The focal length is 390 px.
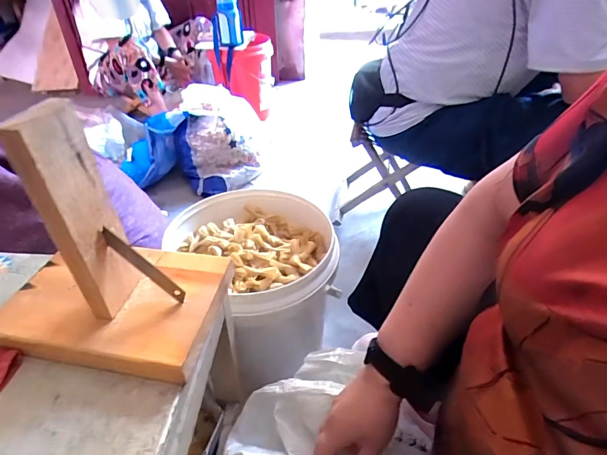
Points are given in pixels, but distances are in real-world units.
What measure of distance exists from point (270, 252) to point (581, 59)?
683 millimetres

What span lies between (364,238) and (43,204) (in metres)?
1.019

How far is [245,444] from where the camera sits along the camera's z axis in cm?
49.7

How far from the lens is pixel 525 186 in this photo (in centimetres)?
32.7

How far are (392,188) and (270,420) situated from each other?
32.11 inches

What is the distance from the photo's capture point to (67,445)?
11.78 inches

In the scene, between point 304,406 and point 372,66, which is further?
point 372,66

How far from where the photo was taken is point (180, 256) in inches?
17.20

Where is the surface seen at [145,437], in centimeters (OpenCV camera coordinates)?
(-12.4, 16.5, 30.4)

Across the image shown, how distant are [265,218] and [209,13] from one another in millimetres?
1935

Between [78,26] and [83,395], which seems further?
[78,26]

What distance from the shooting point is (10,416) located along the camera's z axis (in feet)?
1.048

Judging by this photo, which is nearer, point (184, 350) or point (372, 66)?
point (184, 350)

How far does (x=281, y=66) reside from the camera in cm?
253.1

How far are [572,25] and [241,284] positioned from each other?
2.504ft

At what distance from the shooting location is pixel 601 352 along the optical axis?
0.196 m

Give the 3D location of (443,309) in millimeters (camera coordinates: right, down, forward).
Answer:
(138, 81, 396)

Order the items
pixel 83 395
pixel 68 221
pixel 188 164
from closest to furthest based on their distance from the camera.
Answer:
pixel 68 221, pixel 83 395, pixel 188 164

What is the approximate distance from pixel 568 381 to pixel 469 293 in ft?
0.607

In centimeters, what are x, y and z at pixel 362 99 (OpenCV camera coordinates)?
(15.3, -33.6, 104.2)

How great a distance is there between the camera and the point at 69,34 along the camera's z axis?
185.5 centimetres

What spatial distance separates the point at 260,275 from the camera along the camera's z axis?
0.621 m

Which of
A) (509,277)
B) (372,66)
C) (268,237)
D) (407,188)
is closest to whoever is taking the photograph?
(509,277)
